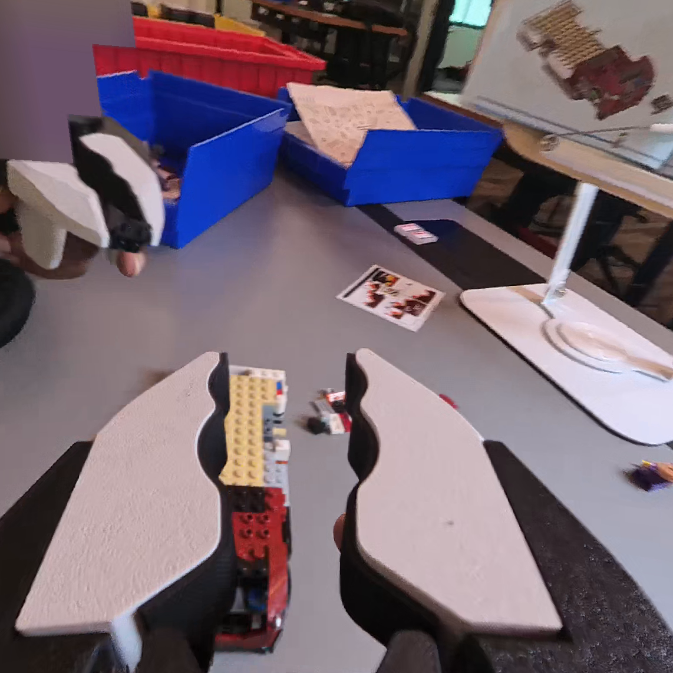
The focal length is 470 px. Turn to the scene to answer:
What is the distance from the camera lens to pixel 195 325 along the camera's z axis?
0.38 metres

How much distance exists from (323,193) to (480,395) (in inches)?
16.81

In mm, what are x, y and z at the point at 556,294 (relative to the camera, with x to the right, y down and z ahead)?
(228, -40, 535)

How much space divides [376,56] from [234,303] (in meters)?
3.64

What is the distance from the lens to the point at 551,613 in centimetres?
6.3

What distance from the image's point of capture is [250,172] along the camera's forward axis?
59.1cm

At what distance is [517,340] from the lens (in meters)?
0.47

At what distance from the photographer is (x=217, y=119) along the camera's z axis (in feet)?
2.23

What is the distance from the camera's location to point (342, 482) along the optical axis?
28.4cm

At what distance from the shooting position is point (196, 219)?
19.58 inches

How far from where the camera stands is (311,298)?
0.46 metres

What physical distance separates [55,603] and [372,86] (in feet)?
13.44

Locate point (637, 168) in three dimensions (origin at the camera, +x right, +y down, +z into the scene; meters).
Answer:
(0.214, -0.118, 0.383)

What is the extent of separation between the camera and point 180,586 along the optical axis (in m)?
0.06

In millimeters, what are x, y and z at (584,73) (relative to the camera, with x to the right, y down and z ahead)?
(185, -197, 409)
